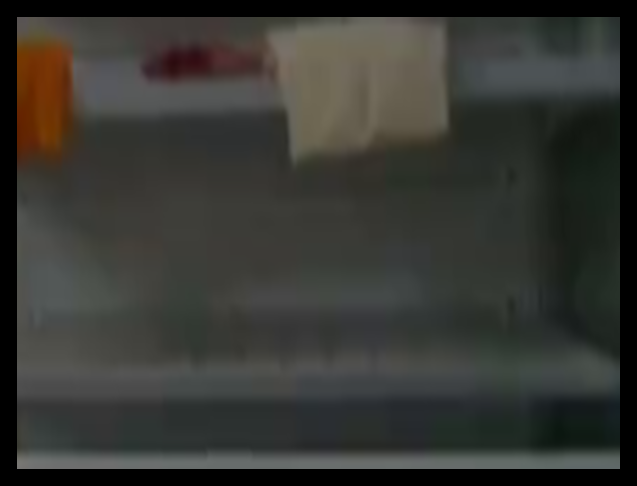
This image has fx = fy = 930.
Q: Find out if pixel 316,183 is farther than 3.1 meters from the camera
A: no
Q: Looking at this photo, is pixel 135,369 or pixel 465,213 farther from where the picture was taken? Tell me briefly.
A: Probably pixel 465,213.
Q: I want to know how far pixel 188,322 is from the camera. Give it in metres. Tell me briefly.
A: Somewhere near 1.46 meters.
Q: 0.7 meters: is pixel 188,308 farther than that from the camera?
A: yes
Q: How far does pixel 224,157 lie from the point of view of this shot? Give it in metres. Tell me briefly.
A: Roughly 1.52 meters from the viewpoint.
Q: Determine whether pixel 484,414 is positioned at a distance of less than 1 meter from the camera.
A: no
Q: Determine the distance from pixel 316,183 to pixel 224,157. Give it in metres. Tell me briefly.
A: About 0.15 meters, straight-line.
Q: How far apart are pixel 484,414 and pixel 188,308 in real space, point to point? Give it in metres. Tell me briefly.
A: Somewhere around 0.50 meters.
